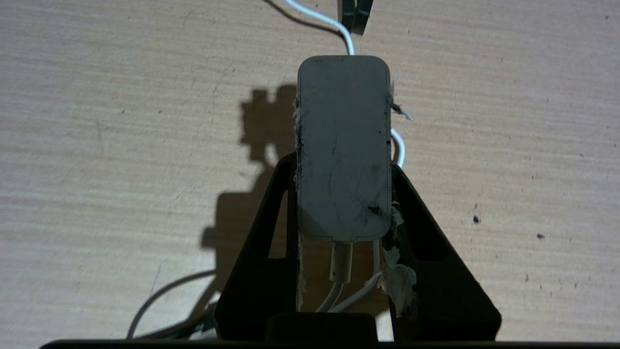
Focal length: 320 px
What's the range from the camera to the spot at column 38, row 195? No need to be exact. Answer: 17 centimeters
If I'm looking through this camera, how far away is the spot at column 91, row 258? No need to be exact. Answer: 17 centimeters
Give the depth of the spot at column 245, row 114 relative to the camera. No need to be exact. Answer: 19 centimeters
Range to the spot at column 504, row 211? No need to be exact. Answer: 19 centimeters
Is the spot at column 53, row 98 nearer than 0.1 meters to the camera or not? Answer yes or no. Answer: no
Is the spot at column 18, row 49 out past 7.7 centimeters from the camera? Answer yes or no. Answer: yes
